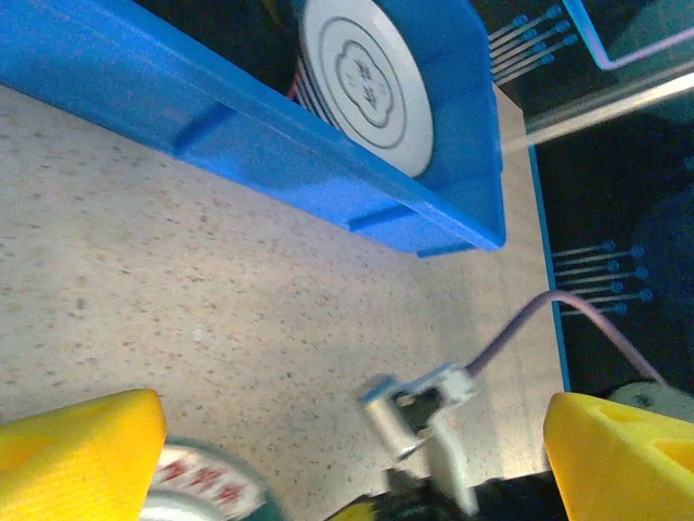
By my estimate, the point at x=291, y=279 is 305 mm from the camera.
The distance between the lens and the point at x=29, y=436 is 71 mm.
In the real scene, the point at x=547, y=129 and the point at x=29, y=436 are separated by 896 mm, point to point.
Between the point at x=634, y=334 and the point at x=547, y=129, the one lying at greater depth is the point at x=547, y=129.
